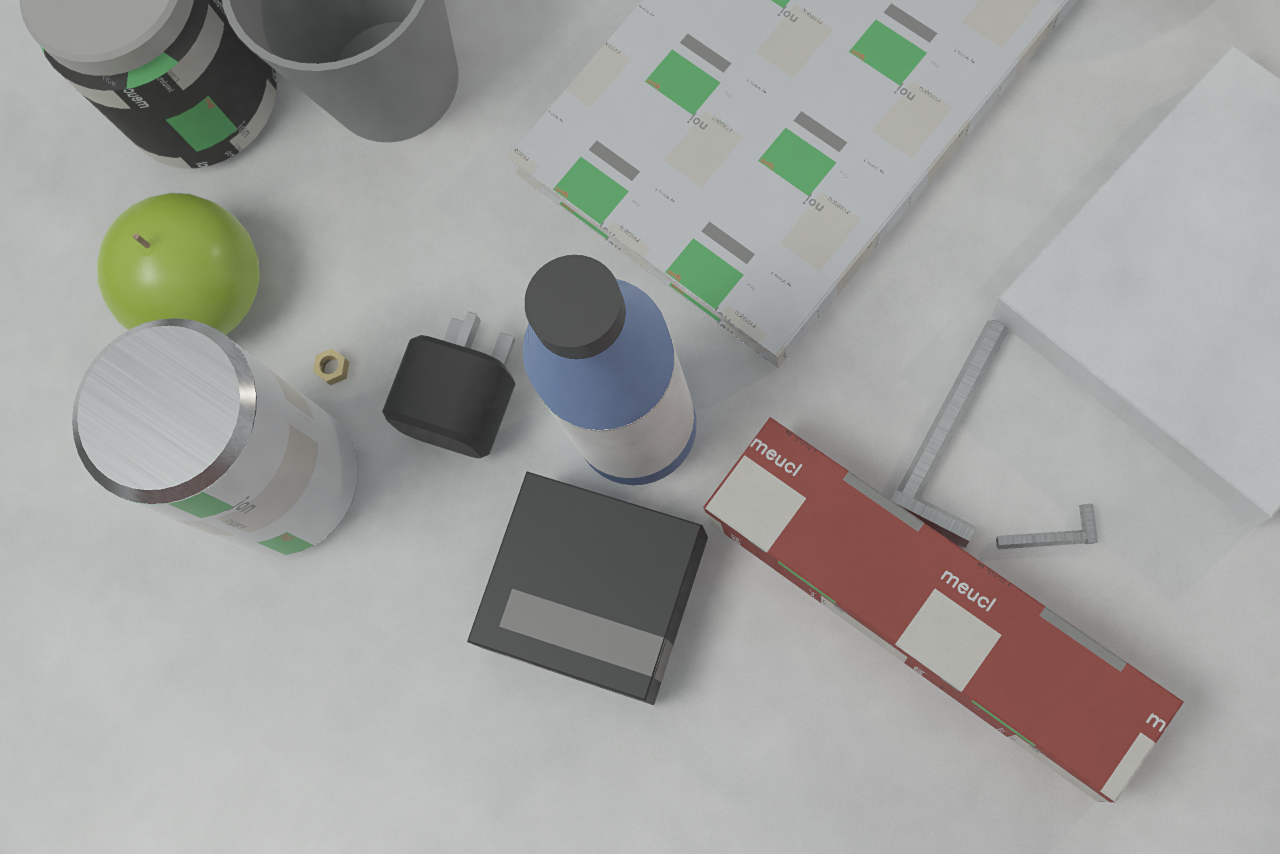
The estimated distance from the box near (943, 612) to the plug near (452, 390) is 20.6 centimetres.
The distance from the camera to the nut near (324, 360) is 62.0 centimetres.
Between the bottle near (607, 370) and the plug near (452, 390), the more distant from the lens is the plug.
